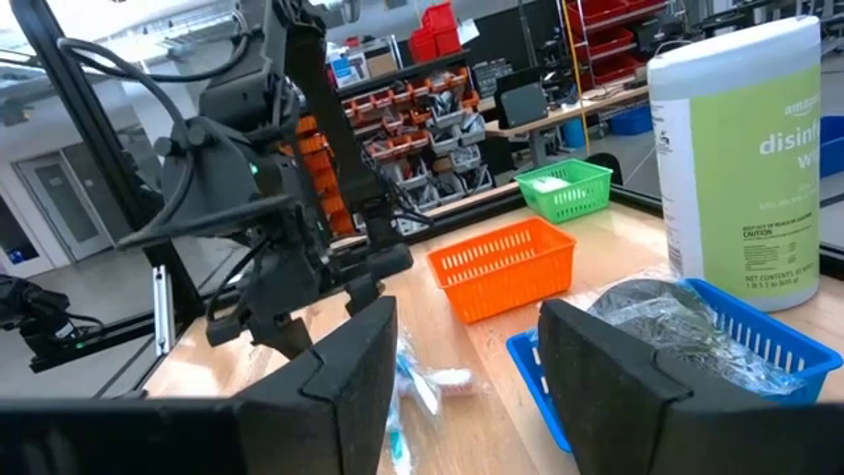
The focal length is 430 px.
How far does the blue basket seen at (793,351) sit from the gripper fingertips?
Around 9.4 in to the blue basket seen at (793,351).
